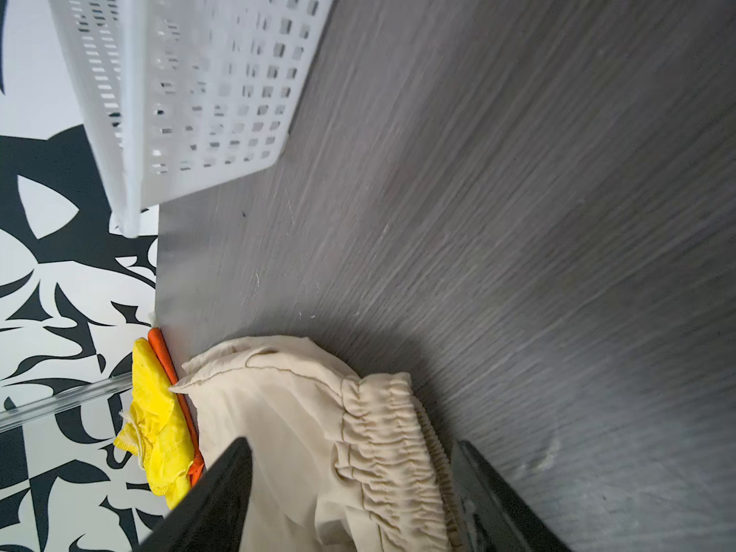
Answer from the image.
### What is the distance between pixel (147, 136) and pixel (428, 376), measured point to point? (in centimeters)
~16.6 cm.

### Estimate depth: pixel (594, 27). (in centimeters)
~9.8 cm.

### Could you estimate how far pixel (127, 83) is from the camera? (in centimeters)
~10.4 cm.

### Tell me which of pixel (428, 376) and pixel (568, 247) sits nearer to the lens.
Pixel (568, 247).

